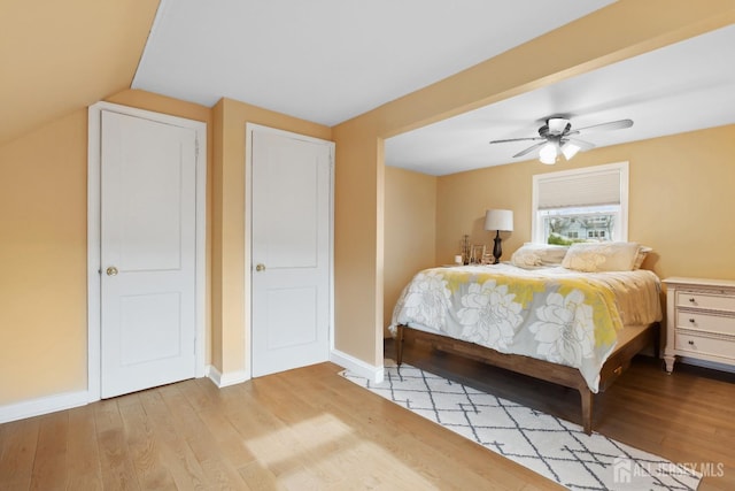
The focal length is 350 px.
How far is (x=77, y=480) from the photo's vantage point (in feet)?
5.52

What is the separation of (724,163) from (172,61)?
467 centimetres

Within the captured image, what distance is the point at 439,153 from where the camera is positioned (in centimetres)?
416

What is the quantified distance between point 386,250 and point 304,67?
2790mm

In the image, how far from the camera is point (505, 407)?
2.49 m

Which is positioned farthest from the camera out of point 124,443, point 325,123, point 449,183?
point 449,183

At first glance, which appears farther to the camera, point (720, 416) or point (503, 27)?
point (720, 416)

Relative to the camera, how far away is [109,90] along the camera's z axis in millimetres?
2355

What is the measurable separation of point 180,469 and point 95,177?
2020mm

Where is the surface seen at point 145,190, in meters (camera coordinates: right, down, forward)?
(-1.70, -0.42, 2.64)

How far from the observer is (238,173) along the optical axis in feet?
9.42

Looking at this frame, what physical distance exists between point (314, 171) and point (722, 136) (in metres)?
3.82

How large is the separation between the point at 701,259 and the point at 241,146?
14.4 ft

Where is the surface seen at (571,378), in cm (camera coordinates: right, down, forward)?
(130, 85, 220)

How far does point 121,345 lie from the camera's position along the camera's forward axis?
2.56 metres

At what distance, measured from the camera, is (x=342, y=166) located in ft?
11.0

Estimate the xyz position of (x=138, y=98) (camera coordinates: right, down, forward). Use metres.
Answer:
(-1.75, -1.12, 2.63)

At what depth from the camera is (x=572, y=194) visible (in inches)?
163

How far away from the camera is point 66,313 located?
2.38 meters

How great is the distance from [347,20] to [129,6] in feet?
3.21

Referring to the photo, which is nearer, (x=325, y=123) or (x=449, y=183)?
(x=325, y=123)

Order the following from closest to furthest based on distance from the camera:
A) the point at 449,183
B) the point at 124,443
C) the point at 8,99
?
the point at 8,99, the point at 124,443, the point at 449,183
